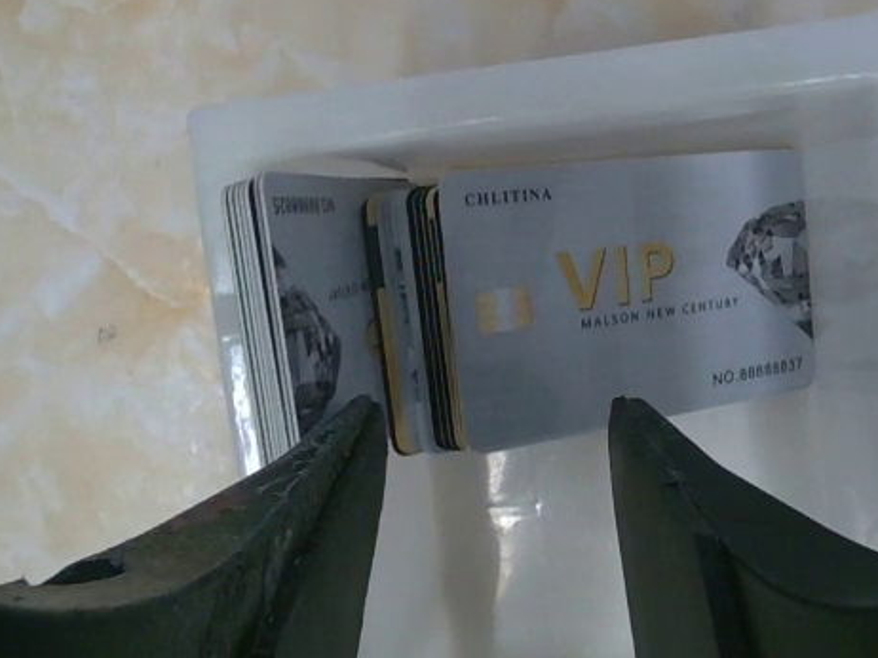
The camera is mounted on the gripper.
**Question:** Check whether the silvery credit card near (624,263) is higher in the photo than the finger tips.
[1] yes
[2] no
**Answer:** [1]

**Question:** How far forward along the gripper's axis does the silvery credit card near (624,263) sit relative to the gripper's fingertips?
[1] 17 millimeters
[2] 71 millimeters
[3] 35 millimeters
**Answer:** [3]

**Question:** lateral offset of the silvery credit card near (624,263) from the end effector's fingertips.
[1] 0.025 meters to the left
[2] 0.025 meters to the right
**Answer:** [2]

